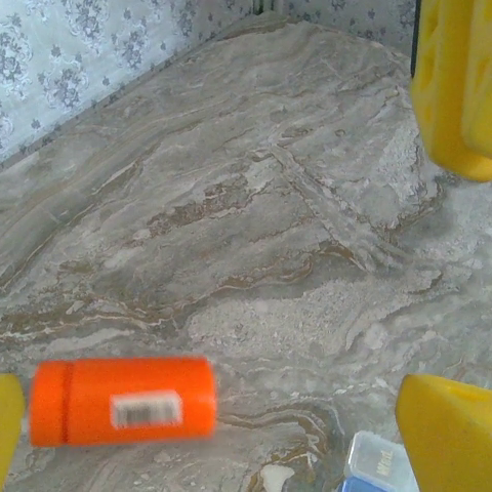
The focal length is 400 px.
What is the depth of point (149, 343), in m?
0.323
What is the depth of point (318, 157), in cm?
45.1
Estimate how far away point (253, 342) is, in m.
0.320
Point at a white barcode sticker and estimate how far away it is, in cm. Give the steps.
Location: (156, 407)
Edges: (110, 411), (182, 407)
Size in pixels = √((182 − 110)² + (411 − 407)²) = 72 px
Actual size ≈ 4.3 cm
Depth = focal length × actual size ÷ size in pixels = 400 × 4.3 ÷ 72 = 23.9 cm
